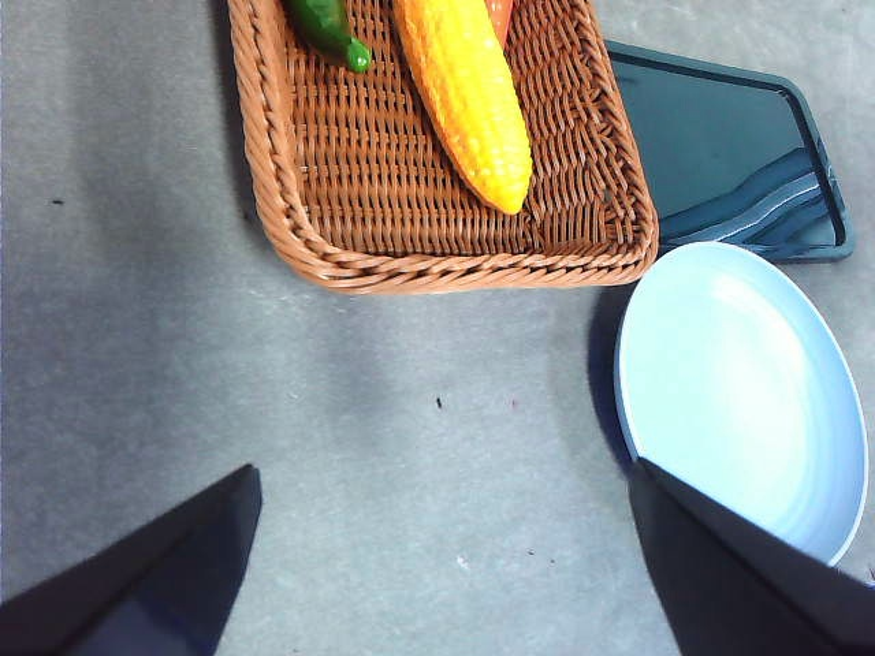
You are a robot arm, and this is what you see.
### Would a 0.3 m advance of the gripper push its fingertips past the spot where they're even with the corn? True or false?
true

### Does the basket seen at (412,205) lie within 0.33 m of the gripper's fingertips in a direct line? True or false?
true

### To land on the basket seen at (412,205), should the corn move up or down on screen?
down

